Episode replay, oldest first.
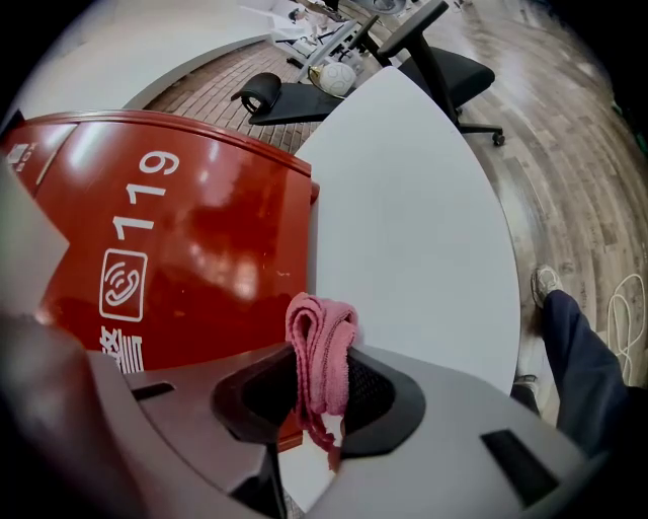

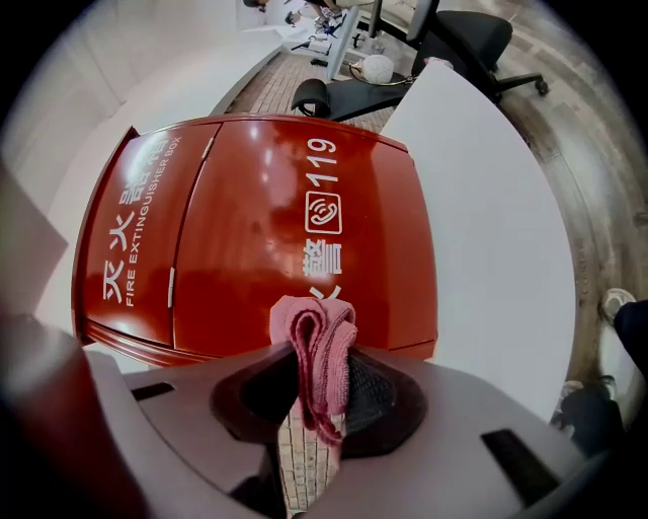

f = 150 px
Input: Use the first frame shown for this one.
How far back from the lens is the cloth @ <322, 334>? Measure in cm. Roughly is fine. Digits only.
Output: 8
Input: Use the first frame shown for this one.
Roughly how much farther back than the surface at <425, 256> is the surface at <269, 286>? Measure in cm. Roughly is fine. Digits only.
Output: 3
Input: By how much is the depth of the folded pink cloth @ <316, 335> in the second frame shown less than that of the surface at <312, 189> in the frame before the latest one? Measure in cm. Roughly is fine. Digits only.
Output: 10
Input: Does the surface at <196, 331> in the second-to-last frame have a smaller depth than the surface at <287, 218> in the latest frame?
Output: Yes.
